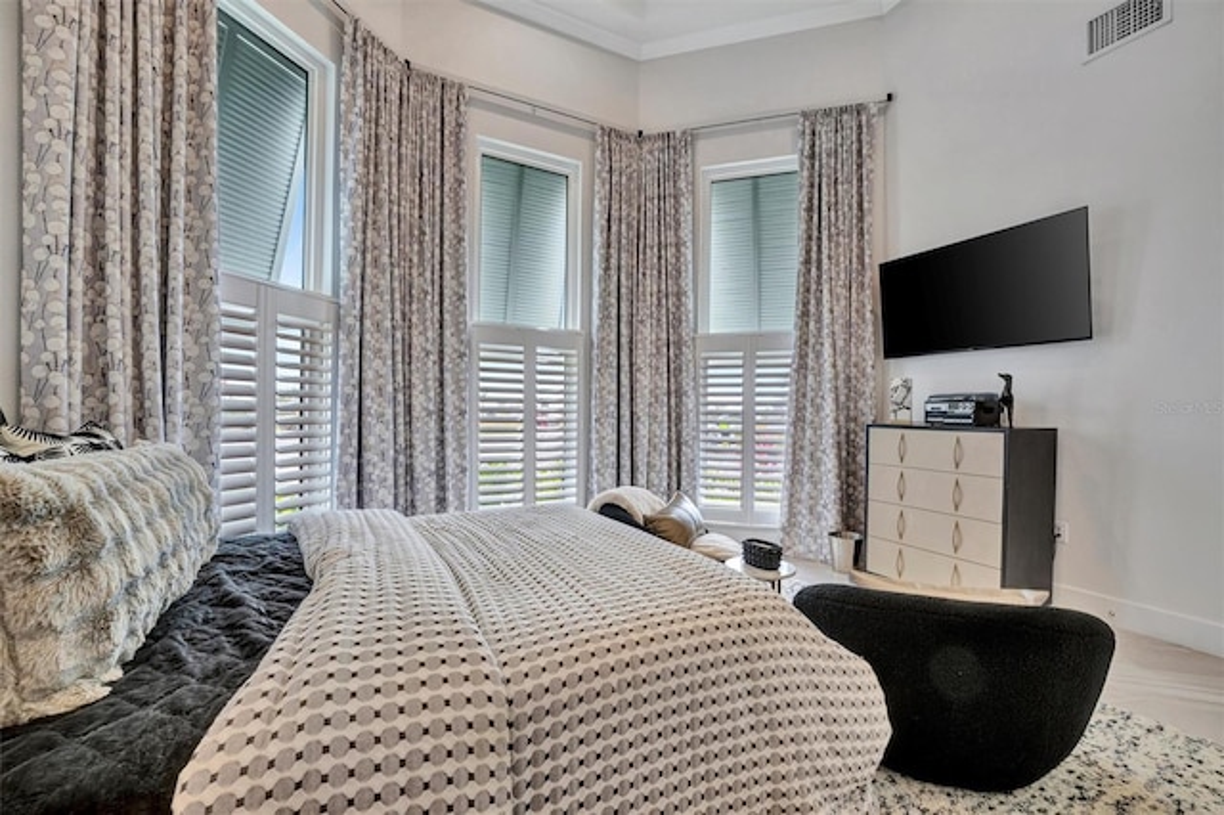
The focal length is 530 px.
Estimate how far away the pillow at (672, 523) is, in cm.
245.1
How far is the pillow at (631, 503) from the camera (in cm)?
265.0
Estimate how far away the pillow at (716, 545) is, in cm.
250.8
